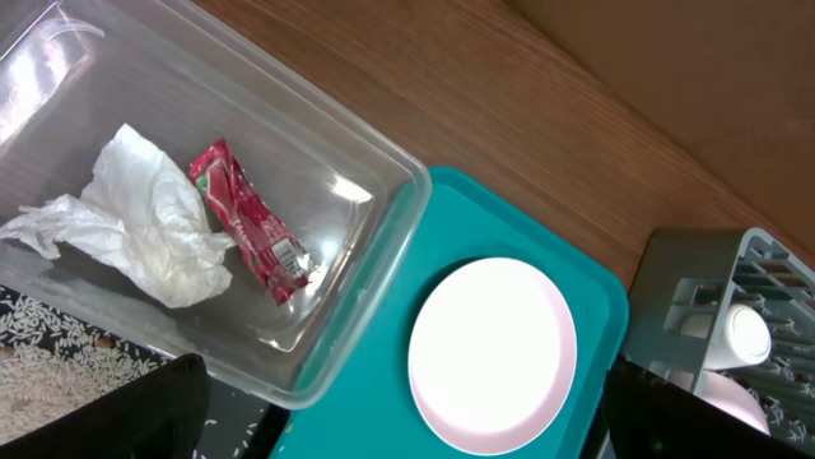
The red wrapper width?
about 3.4 cm
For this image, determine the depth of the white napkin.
about 28.5 cm
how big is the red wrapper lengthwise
about 12.7 cm
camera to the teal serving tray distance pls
about 36.9 cm
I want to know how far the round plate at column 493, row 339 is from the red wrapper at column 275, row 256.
about 22.9 cm
